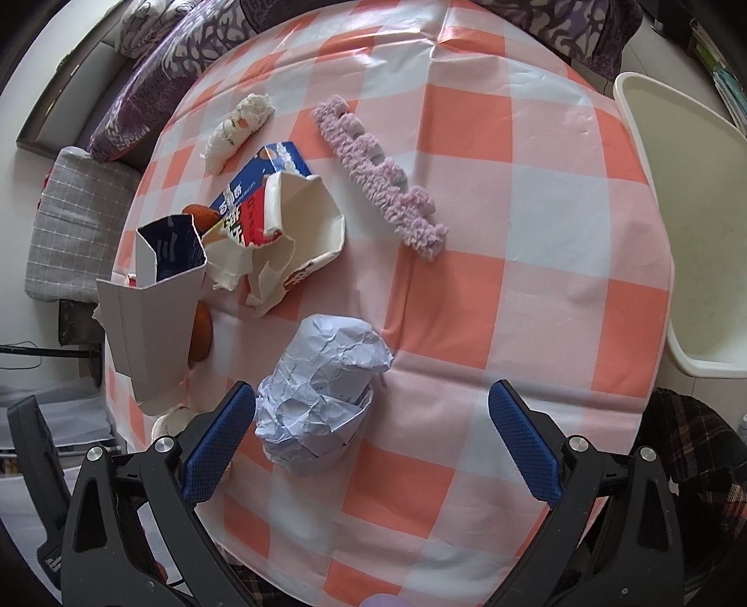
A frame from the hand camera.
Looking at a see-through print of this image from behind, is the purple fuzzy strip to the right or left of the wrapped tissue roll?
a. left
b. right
a
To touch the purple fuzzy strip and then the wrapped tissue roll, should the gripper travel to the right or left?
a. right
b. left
b
